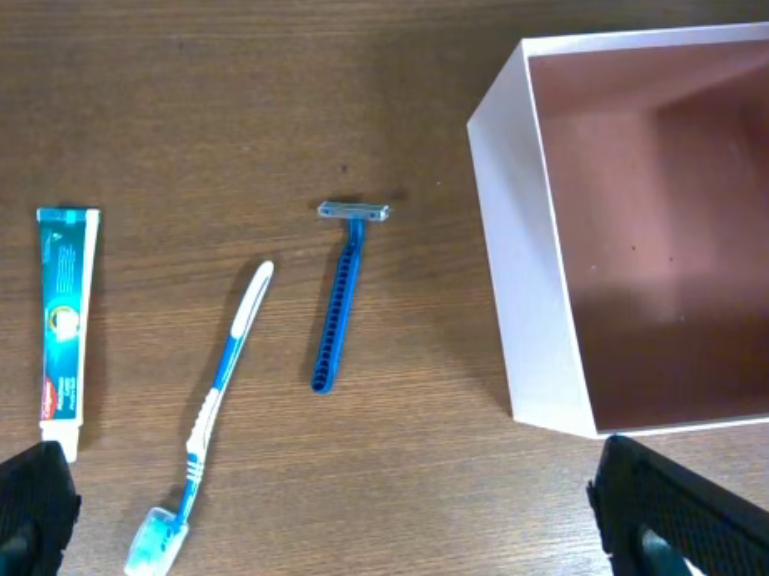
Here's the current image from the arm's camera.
Suppose a gust pushed the toothpaste tube at pixel x=67, y=224 leftward in the camera's view. Would that bring it nearer to the blue razor at pixel x=361, y=214 side to side? No.
Suppose a fan blew on the toothpaste tube at pixel x=67, y=224 from the side that faces away from the centre of the picture. Which way would it get pushed, left or right? Right.
